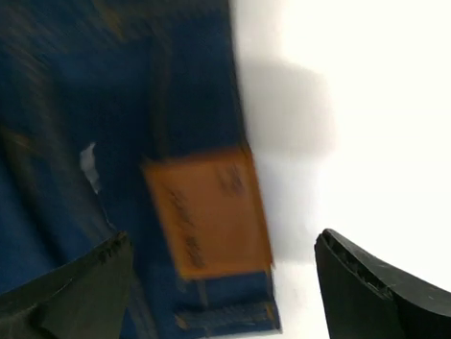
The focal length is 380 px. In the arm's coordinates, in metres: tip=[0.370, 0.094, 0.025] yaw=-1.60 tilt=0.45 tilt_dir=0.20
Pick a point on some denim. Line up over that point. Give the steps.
Denim: pixel (61, 52)
Where the gripper would land: (226, 209)
Gap right in the picture ~ -0.067 m
Gap up in the picture ~ 0.068 m
Picture right, in the arm's axes = (cos(yaw), sin(yaw)) = (cos(-1.60), sin(-1.60)) = (-0.029, -1.000)
Picture up, in the arm's axes = (-sin(yaw), cos(yaw)) = (1.000, -0.029)
Move = gap right * picture right + gap up * picture up = -0.067 * (-0.029, -1.000) + 0.068 * (1.000, -0.029) = (0.070, 0.065) m
New position = tip + move = (0.370, 0.094) + (0.070, 0.065) = (0.440, 0.159) m
Distance to move = sqrt(0.070**2 + 0.065**2) = 0.096 m
Lined up to begin with (within 0.02 m)? 0.096 >= 0.02, so no
